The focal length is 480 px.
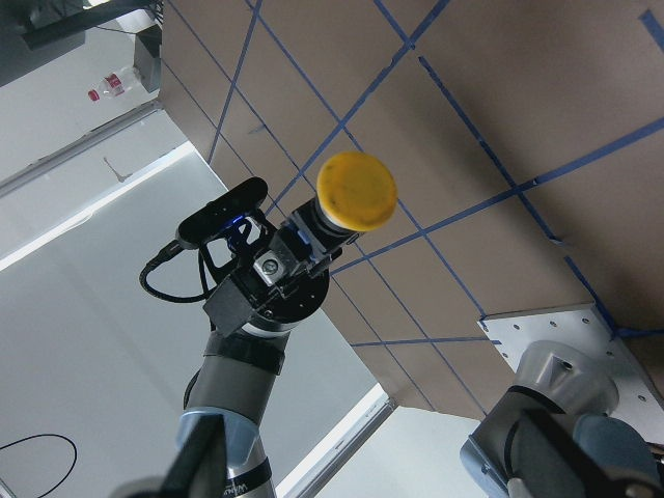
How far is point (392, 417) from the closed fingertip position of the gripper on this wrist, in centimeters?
149.4

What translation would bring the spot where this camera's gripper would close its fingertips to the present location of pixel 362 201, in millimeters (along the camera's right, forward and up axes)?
(1, 64, 80)

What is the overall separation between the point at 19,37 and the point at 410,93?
102.5 centimetres

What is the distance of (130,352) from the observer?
220.8cm

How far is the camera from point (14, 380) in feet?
6.775

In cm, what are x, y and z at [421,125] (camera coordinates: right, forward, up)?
(12.7, 70.2, 18.0)

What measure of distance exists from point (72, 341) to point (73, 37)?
139.3 cm

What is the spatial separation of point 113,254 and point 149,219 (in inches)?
9.39

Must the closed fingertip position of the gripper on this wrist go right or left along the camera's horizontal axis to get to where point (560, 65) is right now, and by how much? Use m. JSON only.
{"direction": "right", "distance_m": 0.224}

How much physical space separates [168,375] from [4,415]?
2.206 feet

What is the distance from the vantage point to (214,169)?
4.831 ft

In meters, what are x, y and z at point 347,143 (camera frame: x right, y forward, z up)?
(0.023, 0.869, 0.190)

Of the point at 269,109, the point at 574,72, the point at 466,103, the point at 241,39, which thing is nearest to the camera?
the point at 574,72

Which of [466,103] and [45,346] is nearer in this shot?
[466,103]

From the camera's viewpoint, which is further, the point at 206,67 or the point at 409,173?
the point at 206,67

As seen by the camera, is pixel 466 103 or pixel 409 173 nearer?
pixel 466 103

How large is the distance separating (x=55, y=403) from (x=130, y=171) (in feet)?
3.648

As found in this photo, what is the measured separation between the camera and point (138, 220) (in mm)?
2363

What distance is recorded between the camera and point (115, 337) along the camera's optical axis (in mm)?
2208

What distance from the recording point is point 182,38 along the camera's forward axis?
1.105m

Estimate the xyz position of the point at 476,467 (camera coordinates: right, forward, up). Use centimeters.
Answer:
(19.4, 65.7, -29.8)

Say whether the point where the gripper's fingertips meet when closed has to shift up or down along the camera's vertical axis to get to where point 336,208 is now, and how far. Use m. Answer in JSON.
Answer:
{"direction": "up", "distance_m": 0.077}

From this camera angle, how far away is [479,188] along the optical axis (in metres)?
0.693

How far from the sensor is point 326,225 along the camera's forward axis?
0.843 ft

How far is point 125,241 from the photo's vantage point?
7.626 ft

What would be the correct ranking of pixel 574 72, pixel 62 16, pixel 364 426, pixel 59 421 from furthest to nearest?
pixel 59 421 > pixel 364 426 > pixel 62 16 > pixel 574 72

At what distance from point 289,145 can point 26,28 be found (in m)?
0.721
